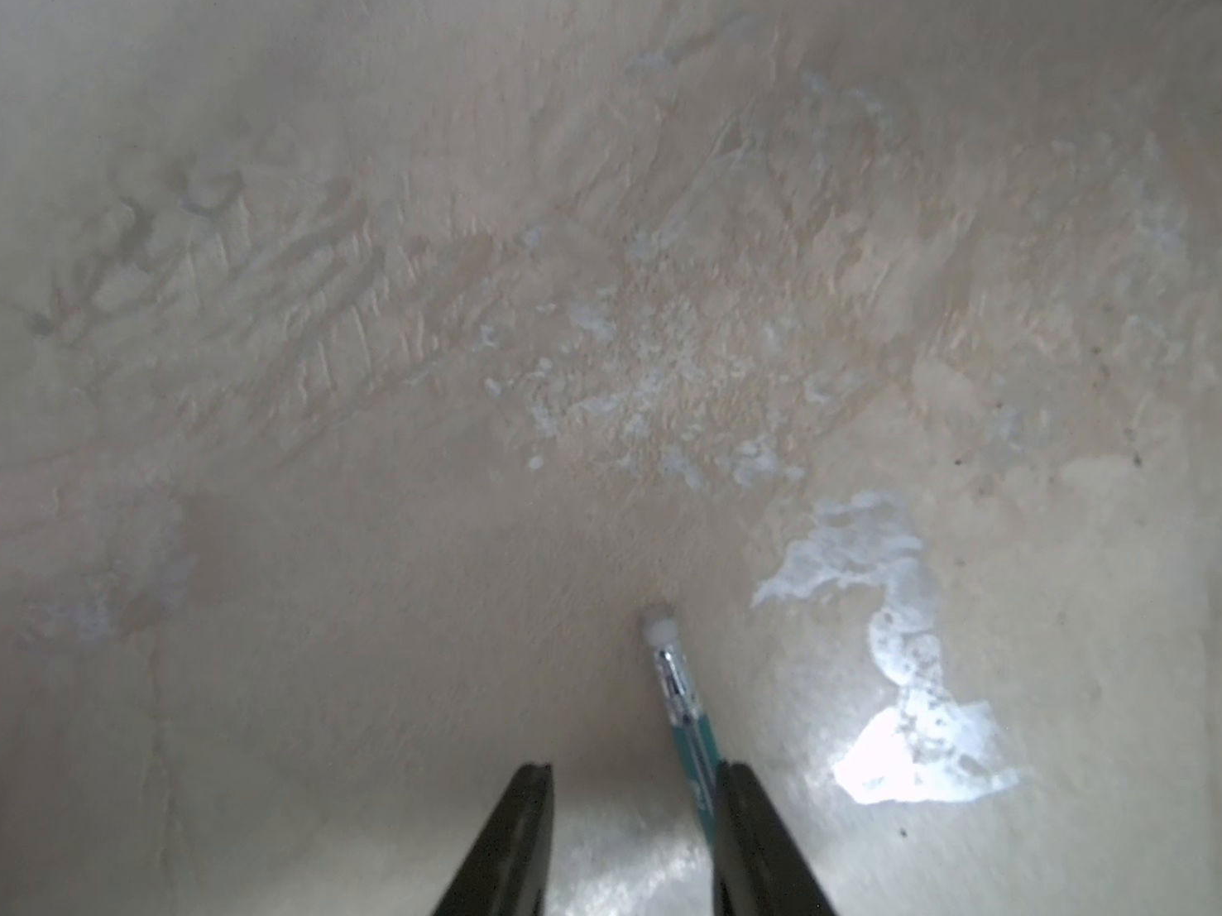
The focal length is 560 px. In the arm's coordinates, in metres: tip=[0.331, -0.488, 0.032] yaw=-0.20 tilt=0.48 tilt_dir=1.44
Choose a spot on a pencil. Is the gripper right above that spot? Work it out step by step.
Pencil: at (681, 692)
Where the gripper would land: (645, 781)
Gap right in the picture: about 0.006 m
Gap up in the picture: about 0.016 m
Picture right, in the arm's axes = (cos(yaw), sin(yaw)) = (cos(-0.20), sin(-0.20)) = (0.980, -0.199)
Picture up, in the arm's axes = (-sin(yaw), cos(yaw)) = (0.199, 0.980)
Move = gap right * picture right + gap up * picture up = 0.006 * (0.980, -0.199) + 0.016 * (0.199, 0.980) = (0.009, 0.014) m
Goal = tip + move = (0.331, -0.488) + (0.009, 0.014) = (0.340, -0.474) m
Length of the move = sqrt(0.009^2 + 0.014^2) = 0.017 m
Lined up (within 0.02 m)? 0.017 < 0.02, so yes
